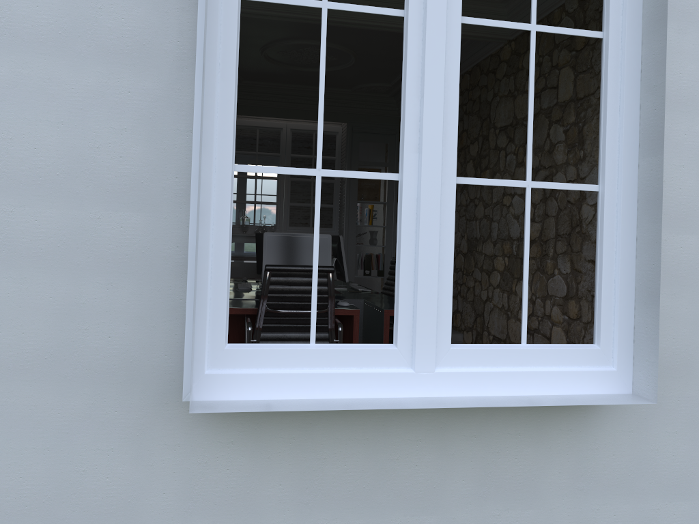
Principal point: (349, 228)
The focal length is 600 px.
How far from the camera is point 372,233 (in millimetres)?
7830

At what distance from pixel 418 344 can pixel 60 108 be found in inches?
53.7

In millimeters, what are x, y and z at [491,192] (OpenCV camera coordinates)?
(1164, -297, 4966)

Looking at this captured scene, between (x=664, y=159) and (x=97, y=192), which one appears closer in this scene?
(x=97, y=192)

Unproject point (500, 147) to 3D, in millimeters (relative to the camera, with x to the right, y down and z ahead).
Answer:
(1208, -649, 4829)

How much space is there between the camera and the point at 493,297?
15.9ft

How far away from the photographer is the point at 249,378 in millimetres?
1869

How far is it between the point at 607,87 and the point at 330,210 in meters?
5.98

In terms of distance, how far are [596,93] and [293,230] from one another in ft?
16.1

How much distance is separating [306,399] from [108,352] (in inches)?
25.5

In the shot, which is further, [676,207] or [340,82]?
[340,82]

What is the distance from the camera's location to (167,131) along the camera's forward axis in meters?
1.96

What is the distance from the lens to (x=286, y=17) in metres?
4.43

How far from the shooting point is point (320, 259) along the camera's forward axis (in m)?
4.29

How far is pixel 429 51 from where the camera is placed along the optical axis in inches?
78.4

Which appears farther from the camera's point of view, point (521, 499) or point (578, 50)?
point (578, 50)

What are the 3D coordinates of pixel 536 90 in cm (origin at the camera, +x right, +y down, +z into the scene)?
(133, -98, 430)

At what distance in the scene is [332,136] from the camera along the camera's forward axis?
315 inches

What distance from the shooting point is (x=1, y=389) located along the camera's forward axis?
6.09 ft

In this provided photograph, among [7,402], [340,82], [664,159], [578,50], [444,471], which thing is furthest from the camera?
[340,82]

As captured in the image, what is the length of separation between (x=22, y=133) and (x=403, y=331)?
1355 millimetres

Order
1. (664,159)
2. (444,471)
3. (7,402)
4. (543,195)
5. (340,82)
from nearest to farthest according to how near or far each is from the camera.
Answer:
(7,402)
(444,471)
(664,159)
(543,195)
(340,82)

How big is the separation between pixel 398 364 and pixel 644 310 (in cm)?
87
